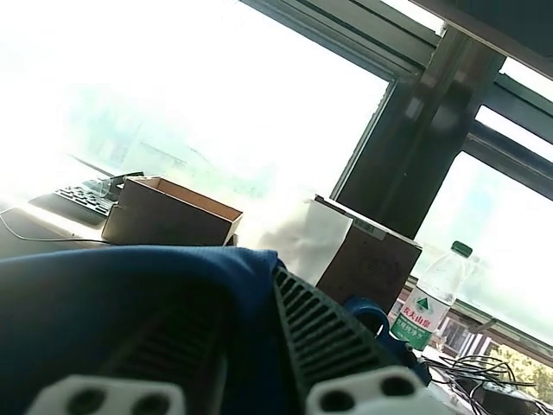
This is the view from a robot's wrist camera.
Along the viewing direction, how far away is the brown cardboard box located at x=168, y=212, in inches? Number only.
26.8

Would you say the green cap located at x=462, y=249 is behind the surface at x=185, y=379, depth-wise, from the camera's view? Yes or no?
Yes

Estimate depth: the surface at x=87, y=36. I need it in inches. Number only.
33.0

